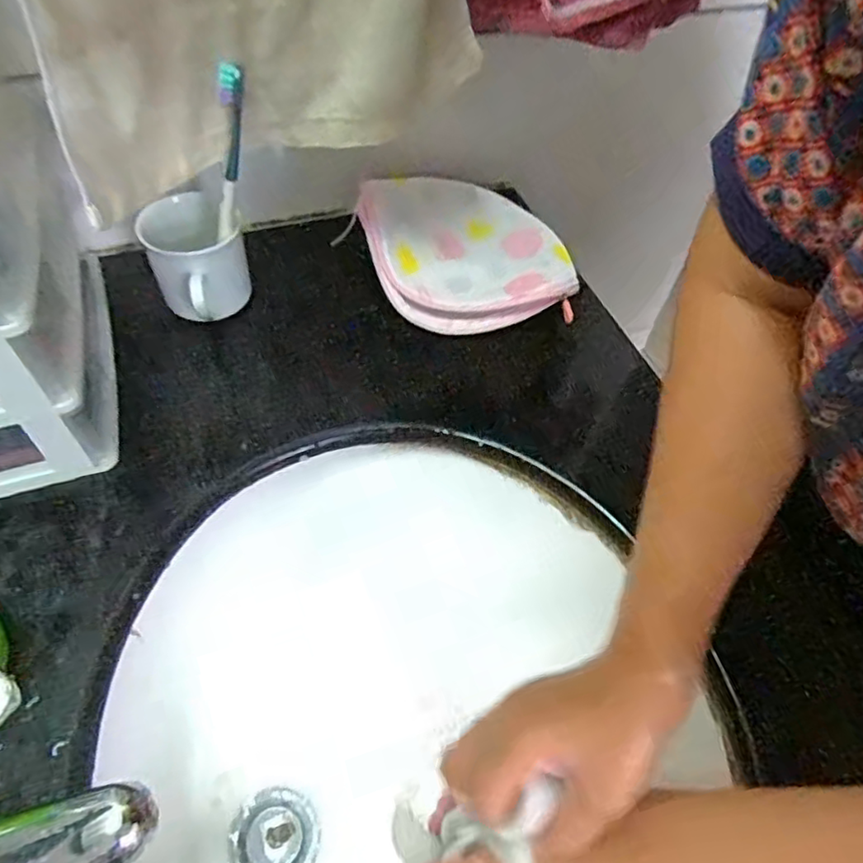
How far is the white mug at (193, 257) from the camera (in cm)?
51.8
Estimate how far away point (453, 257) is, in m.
0.538
